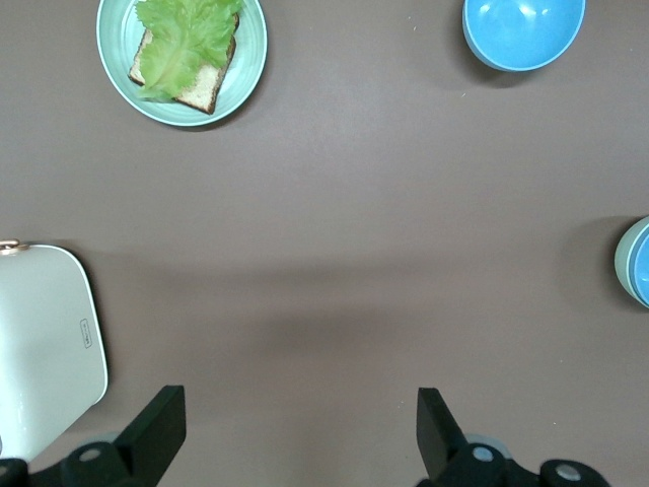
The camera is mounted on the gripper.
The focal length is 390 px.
### how far away is the spot at column 196, row 169 from the spot located at column 624, row 262
Measure in centimeters.
approx 56.0 cm

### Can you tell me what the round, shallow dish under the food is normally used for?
It is a plate, normally used for serving and eating food.

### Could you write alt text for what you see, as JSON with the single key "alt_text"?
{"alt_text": "Top-down view of a grey surface with lettuce on bread on a pale green plate, a blue bowl, and a robot gripper's black fingers at the bottom edge."}

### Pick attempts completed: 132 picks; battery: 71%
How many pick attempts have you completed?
132 picks

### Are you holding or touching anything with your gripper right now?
No, my gripper's fingers are open and nothing is between them.

### distance camera the spot at column 486, row 205
Measure in centimeters.
Maybe 51.6 cm.

### What's farther from the viewpoint: the spot at column 243, row 63 or the spot at column 203, row 392?
The spot at column 203, row 392 is further.

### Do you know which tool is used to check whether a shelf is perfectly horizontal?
A spirit level

